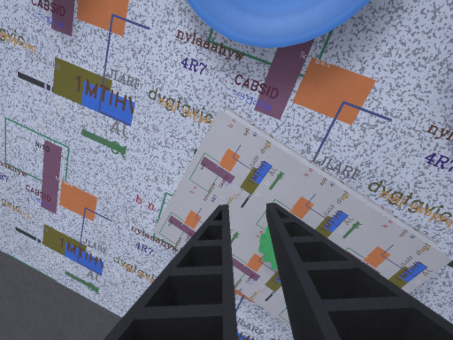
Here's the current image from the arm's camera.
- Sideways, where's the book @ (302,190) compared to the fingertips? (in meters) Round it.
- Around 0.05 meters to the right.
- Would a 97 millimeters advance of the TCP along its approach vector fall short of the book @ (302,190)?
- no
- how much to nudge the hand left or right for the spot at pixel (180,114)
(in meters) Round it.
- That's 0.05 meters to the left.
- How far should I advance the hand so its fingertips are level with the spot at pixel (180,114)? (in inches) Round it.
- 5 inches along the approach axis.
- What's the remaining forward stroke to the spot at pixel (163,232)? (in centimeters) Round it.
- Around 10 centimeters to go.
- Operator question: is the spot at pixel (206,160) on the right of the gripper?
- no
